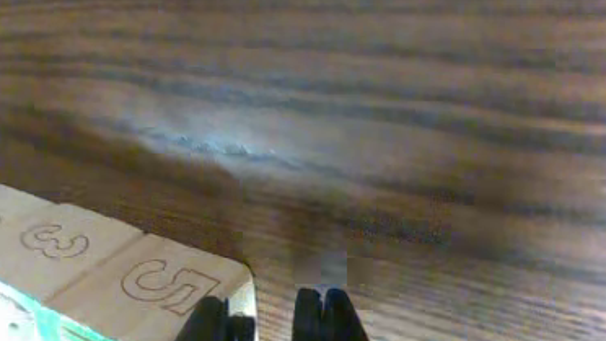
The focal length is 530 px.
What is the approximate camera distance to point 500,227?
3.35 inches

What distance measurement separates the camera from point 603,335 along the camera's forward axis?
3.34 inches

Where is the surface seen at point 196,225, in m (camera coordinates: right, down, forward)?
(-0.024, 0.012, 0.117)

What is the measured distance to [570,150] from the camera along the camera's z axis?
7.6cm

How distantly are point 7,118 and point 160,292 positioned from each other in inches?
2.82

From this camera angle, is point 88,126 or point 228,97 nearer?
point 228,97

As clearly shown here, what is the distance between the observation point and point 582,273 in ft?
0.27

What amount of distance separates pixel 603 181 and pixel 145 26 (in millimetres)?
81

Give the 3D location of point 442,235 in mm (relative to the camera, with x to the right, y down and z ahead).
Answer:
(22, 10, 90)

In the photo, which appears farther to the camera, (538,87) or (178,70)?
(178,70)

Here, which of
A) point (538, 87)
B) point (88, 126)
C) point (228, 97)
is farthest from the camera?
point (88, 126)

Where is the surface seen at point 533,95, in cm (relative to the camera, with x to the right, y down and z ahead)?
(3.1, -1.0, 7.5)

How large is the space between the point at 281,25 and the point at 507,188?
0.04 meters

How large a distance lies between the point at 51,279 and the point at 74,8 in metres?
0.06

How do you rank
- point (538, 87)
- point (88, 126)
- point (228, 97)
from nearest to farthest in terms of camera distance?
point (538, 87) < point (228, 97) < point (88, 126)

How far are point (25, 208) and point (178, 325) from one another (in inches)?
2.59

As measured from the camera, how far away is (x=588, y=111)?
0.07m

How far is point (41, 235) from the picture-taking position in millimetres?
122

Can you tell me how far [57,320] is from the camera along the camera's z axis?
100mm

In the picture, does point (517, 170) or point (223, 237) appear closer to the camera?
point (517, 170)

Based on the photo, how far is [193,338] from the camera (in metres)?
0.07

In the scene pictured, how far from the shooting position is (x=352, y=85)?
8.6 centimetres

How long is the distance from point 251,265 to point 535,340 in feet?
0.17
